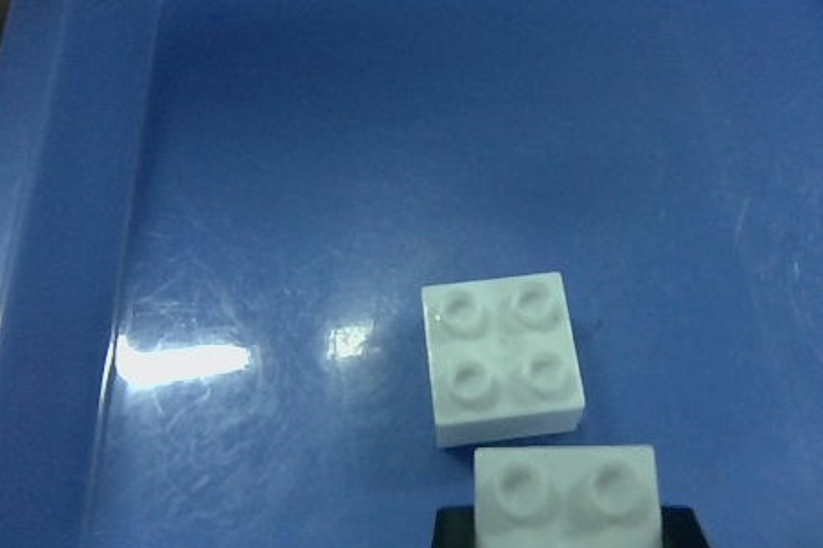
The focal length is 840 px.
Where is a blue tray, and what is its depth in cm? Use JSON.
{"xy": [737, 83], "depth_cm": 24.1}
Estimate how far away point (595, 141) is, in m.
0.23
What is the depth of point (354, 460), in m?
0.19
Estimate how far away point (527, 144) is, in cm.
22.8
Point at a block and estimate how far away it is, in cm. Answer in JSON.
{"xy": [568, 536], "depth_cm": 14.3}
